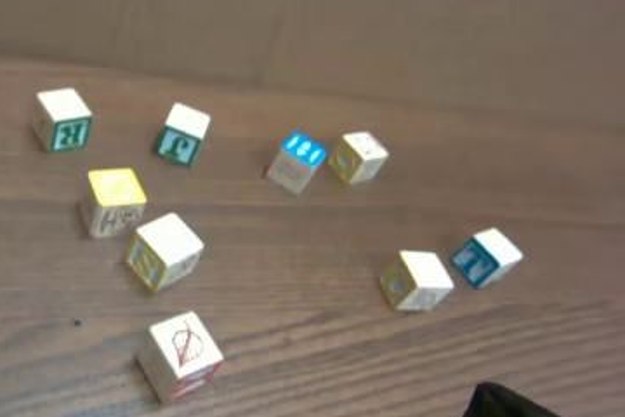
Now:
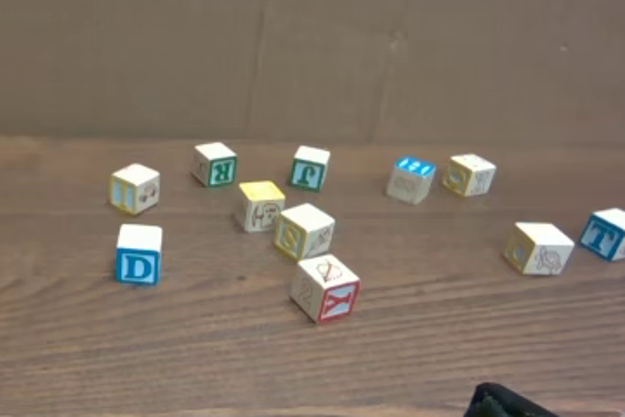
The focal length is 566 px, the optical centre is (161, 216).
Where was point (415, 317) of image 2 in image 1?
[278, 384]
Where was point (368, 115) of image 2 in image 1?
[260, 55]
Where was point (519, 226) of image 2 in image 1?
[403, 256]
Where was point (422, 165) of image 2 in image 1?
[312, 149]
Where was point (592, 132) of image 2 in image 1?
[479, 99]
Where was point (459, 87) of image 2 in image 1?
[365, 36]
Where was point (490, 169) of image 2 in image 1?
[382, 157]
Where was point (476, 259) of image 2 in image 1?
[351, 286]
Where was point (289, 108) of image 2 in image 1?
[167, 35]
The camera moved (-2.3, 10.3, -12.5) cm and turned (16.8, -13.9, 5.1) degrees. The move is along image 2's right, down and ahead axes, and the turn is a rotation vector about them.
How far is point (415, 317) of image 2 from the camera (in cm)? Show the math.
Match in image 1: (278, 384)
Lens distortion: small
With the camera's turn undone = (278, 384) rotated by (-16.8, 13.9, -5.1) degrees = (492, 596)
Shift in y = 596 - 317 = 279 px
Pixels from centre = 596 - 216 = 380 px
Depth = (focal length × move down - pixels from centre × move ahead) / shift = (566 × 10.3 - 380 × (-12.5)) / 279 = (5829.8 - (-4750)) / 279 = 10579.8 / 279 = 37.9 cm
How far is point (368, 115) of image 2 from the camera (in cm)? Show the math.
Match in image 1: (260, 55)
Lens distortion: small
With the camera's turn undone = (260, 55) rotated by (-16.8, 13.9, -5.1) degrees = (396, 206)
Shift in y = 206 - 115 = 91 px
Pixels from centre = 206 - 216 = -10 px
Depth = (focal length × move down - pixels from centre × move ahead) / shift = (566 × 10.3 - (-10) × (-12.5)) / 91 = (5829.8 - 125) / 91 = 5704.8 / 91 = 62.7 cm
